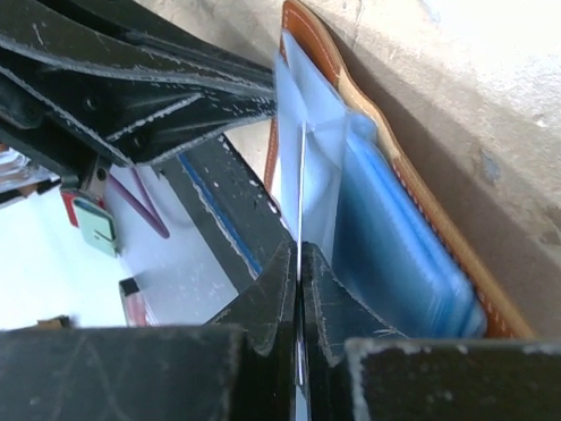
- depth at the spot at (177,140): 8 inches
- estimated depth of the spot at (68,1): 6 inches
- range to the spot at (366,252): 6 inches
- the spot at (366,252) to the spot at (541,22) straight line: 3 inches
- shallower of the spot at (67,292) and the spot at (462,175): the spot at (462,175)
